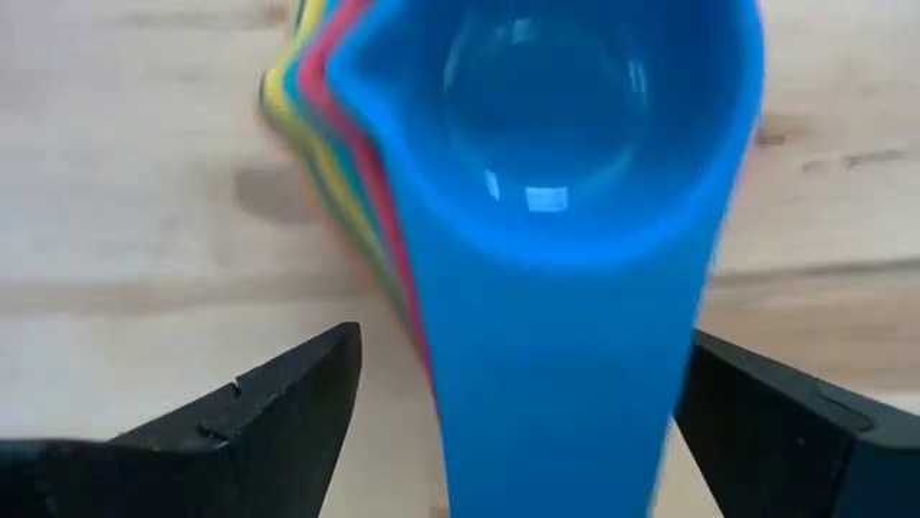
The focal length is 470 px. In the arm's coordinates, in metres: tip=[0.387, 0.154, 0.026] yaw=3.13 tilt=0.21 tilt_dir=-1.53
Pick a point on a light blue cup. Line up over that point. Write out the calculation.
Light blue cup: pixel (557, 114)
Going straight down, the gripper lands at: (513, 339)
Gap right in the image: about 0.005 m
Gap up in the image: about 0.047 m
Image right, in the arm's axes = (cos(yaw), sin(yaw)) = (cos(3.13), sin(3.13)) = (-1.000, 0.012)
Image up, in the arm's axes = (-sin(yaw), cos(yaw)) = (-0.012, -1.000)
Move = gap right * image right + gap up * image up = 0.005 * (-1.000, 0.012) + 0.047 * (-0.012, -1.000) = (-0.006, -0.047) m
Target = tip + move = (0.387, 0.154) + (-0.006, -0.047) = (0.381, 0.107) m
Distance to move = sqrt((-0.006)^2 + (-0.047)^2) = 0.047 m
Lined up already (within 0.02 m)? 0.047 >= 0.02, so no
